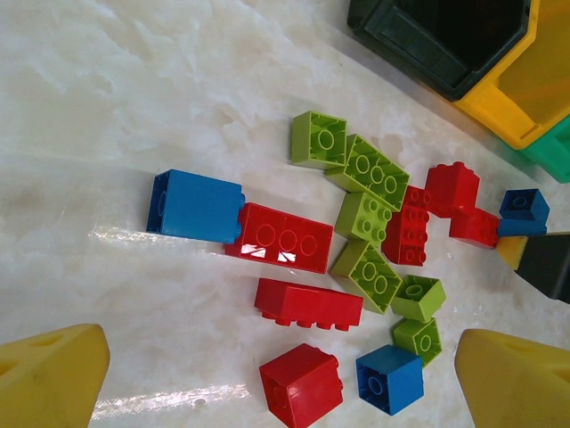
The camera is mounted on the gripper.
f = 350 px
To grasp the blue lego at (197, 207), the gripper must open about 31 mm.
The z-distance from the camera to the blue lego at (197, 207) is 171 mm.
The scene depth at the red lego at (301, 382) is 206 mm.
The object referred to as the blue lego at (197, 207) is roughly 48 mm long.
